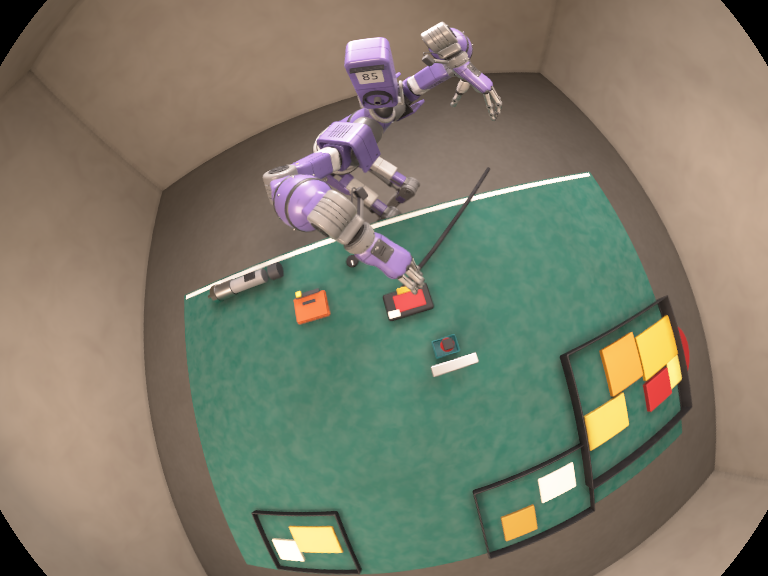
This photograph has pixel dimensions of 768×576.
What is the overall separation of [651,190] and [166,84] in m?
4.73

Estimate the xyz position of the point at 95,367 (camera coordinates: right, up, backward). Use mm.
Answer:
(-2415, -665, -1214)

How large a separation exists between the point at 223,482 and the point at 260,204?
2.05 meters

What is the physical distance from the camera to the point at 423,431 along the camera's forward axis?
730 mm

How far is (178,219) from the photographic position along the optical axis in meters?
2.25

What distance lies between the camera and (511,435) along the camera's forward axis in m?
0.68

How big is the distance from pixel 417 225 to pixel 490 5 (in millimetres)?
2797

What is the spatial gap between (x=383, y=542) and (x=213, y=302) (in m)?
1.14

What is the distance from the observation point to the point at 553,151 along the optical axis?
183.6 centimetres

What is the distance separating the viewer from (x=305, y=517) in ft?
2.21

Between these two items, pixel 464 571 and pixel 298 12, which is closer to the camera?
pixel 464 571

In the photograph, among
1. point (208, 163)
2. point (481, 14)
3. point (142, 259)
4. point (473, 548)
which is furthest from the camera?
point (208, 163)

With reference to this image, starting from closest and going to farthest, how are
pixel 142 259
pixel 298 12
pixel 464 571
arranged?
pixel 464 571 → pixel 298 12 → pixel 142 259

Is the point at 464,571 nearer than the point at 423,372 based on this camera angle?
No

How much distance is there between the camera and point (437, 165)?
1920mm

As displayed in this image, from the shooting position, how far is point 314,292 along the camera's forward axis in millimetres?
886

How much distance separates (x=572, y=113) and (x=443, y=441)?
3287 mm

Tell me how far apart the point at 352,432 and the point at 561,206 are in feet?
3.73

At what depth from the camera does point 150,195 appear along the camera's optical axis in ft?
7.51

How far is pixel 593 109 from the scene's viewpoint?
179.1cm

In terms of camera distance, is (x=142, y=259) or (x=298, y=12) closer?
(x=298, y=12)

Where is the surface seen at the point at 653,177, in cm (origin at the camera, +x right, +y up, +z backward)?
(252.3, 103.4, -142.3)

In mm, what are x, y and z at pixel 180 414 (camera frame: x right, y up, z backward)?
(-1714, -1066, -1613)
